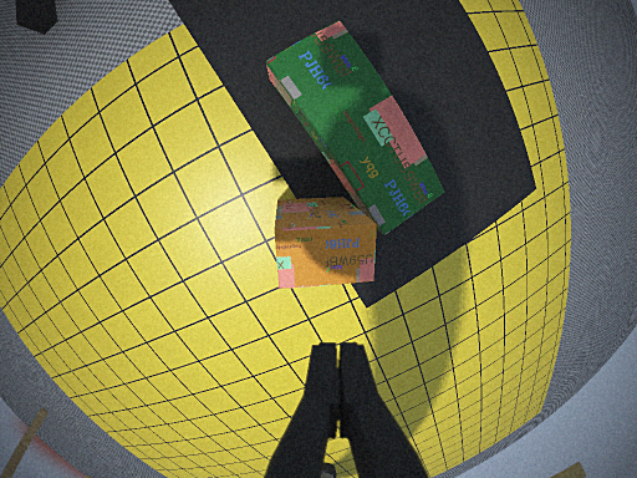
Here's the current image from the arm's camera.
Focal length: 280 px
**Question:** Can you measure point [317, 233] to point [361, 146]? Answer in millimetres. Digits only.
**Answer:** 77

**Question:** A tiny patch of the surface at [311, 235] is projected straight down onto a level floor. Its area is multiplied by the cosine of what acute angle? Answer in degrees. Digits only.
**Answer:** 1

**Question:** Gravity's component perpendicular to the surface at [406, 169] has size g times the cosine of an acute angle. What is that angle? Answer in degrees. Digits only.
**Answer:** 0

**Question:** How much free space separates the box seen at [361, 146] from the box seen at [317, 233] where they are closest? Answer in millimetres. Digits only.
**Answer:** 6

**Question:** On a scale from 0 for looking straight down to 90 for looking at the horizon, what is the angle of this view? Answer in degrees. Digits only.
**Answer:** 19

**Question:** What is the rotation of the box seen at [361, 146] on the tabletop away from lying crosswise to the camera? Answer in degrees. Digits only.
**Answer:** 56

